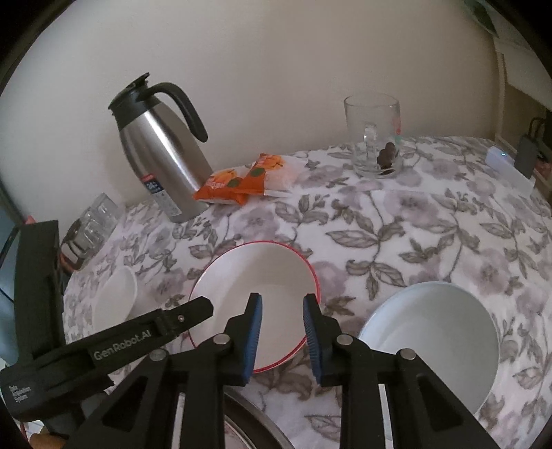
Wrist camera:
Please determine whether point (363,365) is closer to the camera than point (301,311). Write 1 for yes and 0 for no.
1
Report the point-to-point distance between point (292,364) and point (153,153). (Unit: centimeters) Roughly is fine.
35 centimeters.
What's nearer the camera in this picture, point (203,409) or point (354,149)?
Point (203,409).
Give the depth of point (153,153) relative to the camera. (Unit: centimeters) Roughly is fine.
27 centimeters.
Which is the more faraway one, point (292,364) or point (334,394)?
Point (292,364).
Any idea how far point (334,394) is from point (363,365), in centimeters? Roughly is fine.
12 centimeters.
